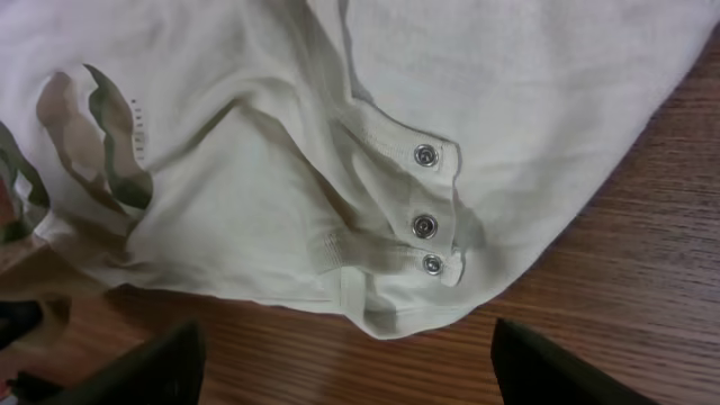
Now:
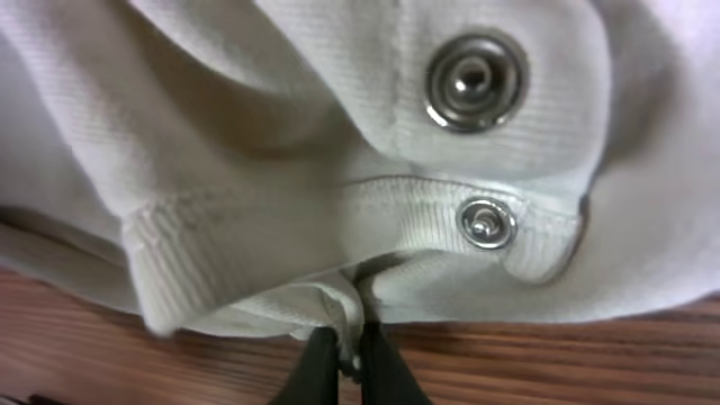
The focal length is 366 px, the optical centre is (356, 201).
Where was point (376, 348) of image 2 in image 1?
on the gripper
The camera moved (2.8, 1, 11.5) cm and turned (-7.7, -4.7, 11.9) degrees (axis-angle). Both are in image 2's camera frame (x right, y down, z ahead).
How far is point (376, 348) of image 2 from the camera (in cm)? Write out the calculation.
In image 1: it moves with the camera, so can't triangulate
Depth ≈ 7.3 cm
